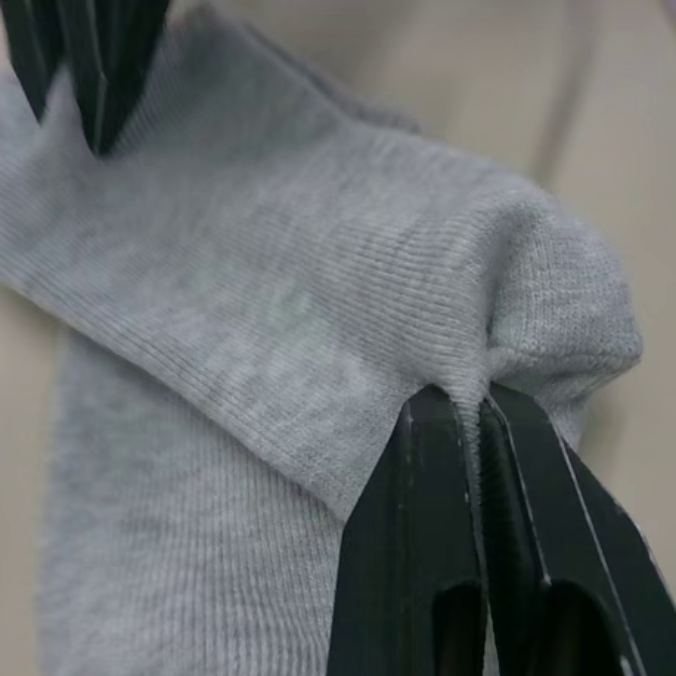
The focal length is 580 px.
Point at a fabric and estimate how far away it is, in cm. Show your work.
Position in the image: (278, 261)
Opposite edges: (58, 405), (621, 270)
Size in the image = √((621 - 58)² + (405 - 270)²) = 579 px
Actual size ≈ 11.4 cm
Distance = focal length × actual size / size in the image = 580 × 11.4 / 579 = 11.4 cm
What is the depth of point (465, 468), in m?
0.070
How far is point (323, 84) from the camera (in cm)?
15.5
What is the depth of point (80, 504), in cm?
10.6
